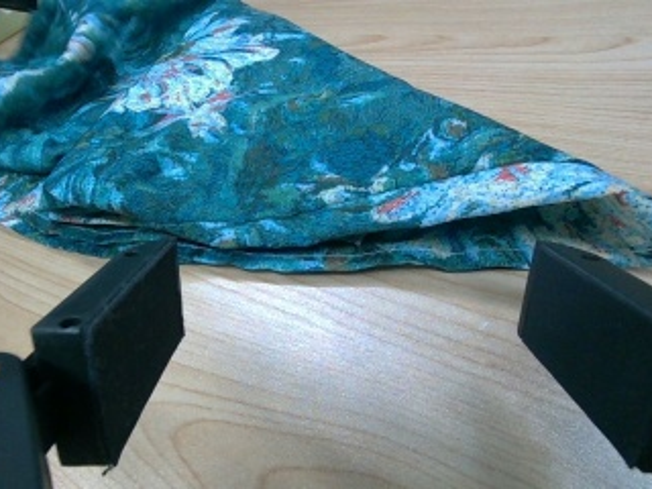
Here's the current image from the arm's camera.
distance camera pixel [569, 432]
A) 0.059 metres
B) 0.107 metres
B
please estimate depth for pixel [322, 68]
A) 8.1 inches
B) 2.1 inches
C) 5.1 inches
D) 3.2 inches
A
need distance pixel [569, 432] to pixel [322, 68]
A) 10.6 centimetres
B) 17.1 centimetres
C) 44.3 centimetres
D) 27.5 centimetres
B
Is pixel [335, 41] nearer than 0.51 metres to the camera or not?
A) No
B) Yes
B
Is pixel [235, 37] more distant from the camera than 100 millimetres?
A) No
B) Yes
B
